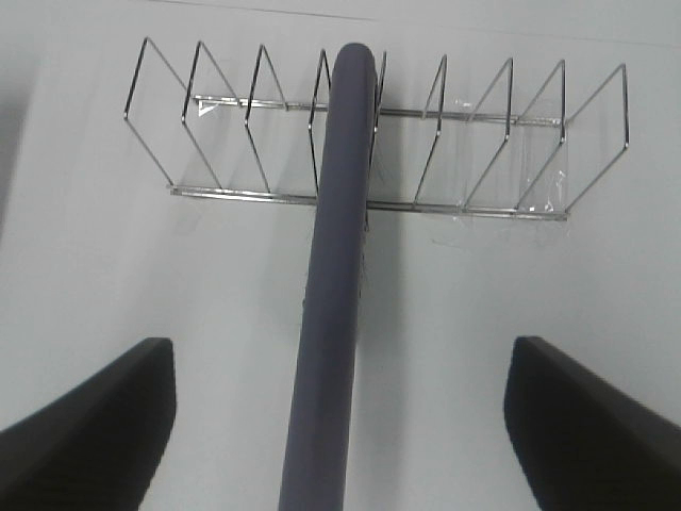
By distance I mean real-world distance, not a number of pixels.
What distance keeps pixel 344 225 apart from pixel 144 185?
20.7 cm

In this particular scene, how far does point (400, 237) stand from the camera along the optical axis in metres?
0.40

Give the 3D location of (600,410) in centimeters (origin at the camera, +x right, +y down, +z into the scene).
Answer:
(4.2, 2.8, 8.6)

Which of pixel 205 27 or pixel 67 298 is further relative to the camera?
pixel 205 27

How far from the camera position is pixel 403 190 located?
1.346 ft

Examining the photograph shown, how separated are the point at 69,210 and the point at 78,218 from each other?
0.39 inches

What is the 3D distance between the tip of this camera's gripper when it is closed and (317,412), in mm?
127

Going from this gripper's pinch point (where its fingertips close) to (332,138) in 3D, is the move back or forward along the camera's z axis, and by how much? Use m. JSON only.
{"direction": "forward", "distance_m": 0.187}

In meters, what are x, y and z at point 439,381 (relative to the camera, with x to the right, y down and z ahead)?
(0.069, 0.100, 0.369)

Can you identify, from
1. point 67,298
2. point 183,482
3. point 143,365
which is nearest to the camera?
point 143,365

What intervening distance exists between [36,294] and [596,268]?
40.7cm

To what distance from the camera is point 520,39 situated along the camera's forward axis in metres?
0.45

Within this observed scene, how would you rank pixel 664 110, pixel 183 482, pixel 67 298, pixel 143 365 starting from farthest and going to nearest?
1. pixel 664 110
2. pixel 67 298
3. pixel 183 482
4. pixel 143 365

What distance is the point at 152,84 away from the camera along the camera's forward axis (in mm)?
438

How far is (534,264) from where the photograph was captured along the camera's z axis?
15.42 inches

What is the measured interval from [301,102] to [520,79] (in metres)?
0.18

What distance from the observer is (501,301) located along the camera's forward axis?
1.261 feet

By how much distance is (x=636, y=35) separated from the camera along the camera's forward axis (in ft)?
1.46

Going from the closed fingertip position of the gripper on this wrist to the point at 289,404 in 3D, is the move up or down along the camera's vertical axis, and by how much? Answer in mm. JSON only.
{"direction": "down", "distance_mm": 83}

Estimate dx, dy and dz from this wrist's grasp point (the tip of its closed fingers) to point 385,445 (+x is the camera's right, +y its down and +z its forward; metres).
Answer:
(0.030, 0.108, 0.238)

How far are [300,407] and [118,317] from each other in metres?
0.20

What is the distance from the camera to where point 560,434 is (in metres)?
0.10

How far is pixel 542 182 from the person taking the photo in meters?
0.41

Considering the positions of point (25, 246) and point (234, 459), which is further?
point (25, 246)

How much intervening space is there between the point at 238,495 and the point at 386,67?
1.108 feet

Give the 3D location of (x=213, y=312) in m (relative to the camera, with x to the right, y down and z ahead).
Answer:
(-0.092, 0.054, 0.385)

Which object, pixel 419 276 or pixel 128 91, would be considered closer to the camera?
pixel 419 276
